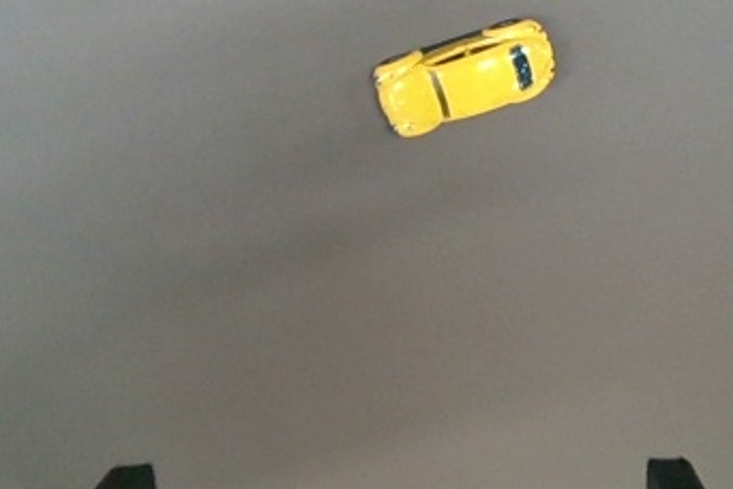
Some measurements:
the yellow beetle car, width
To fit around the yellow beetle car, the fingers should spread 4.5 centimeters.

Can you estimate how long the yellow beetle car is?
The real-world length of the yellow beetle car comes to approximately 10.6 centimeters.

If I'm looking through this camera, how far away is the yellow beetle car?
The z-distance from the camera to the yellow beetle car is 47.9 centimeters.

